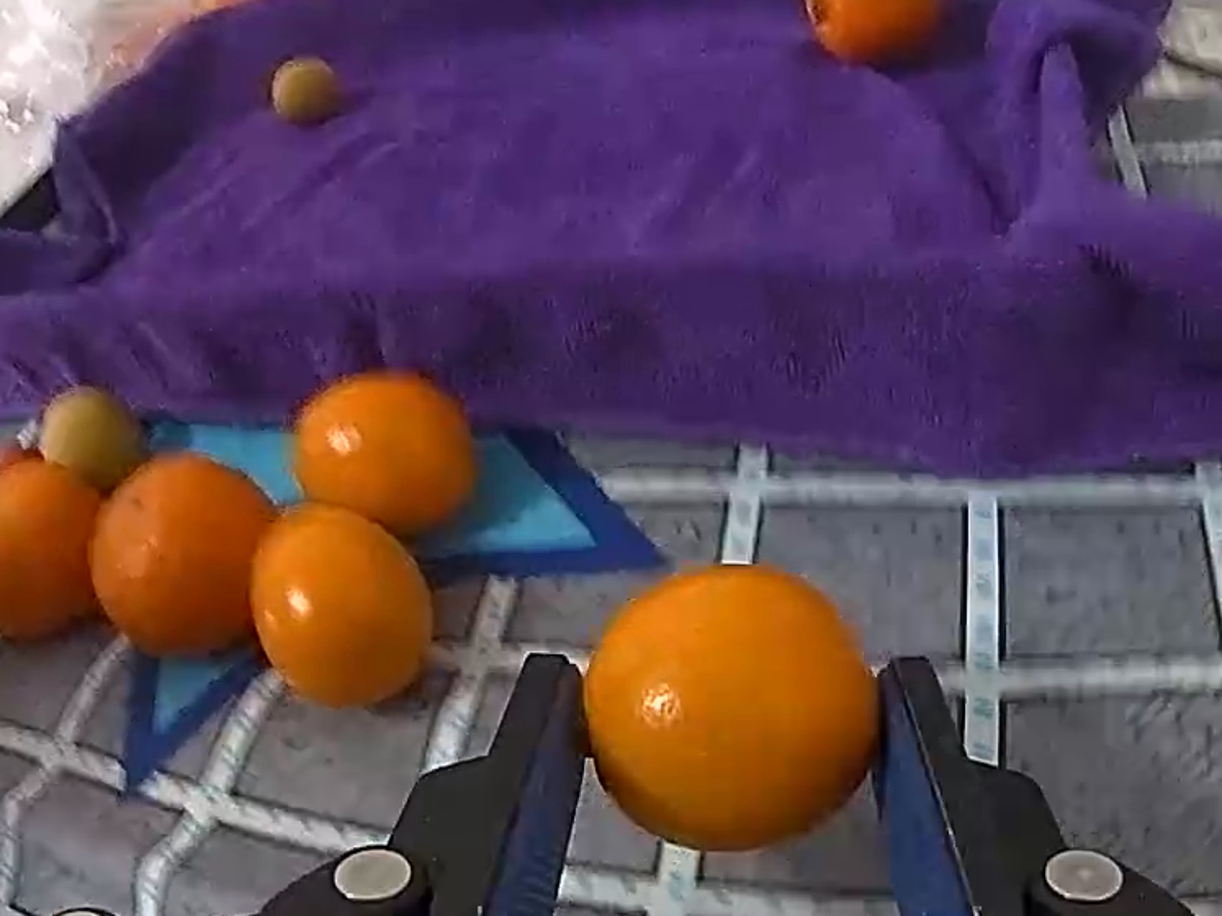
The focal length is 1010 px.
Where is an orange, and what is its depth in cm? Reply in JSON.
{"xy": [728, 700], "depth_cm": 10.1}
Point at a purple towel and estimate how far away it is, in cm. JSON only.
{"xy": [593, 190], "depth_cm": 25.9}
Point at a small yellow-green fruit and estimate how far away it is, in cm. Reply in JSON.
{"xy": [94, 434], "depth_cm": 20.4}
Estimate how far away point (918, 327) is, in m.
0.170
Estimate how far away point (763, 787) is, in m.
0.100
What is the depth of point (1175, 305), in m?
0.162
